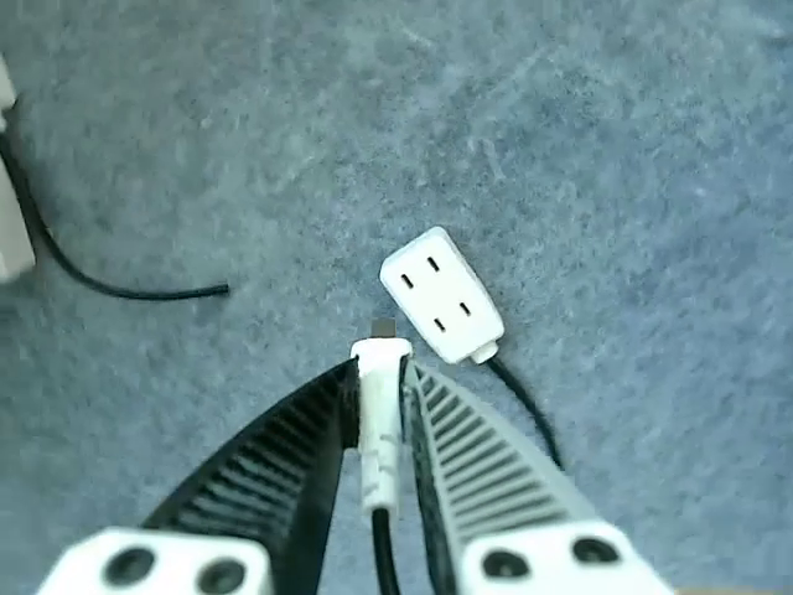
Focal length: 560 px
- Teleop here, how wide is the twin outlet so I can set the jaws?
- Looks like 1.2 in.
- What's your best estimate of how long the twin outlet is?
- It's about 2.3 in long.
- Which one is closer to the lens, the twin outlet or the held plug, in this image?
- That would be the held plug.
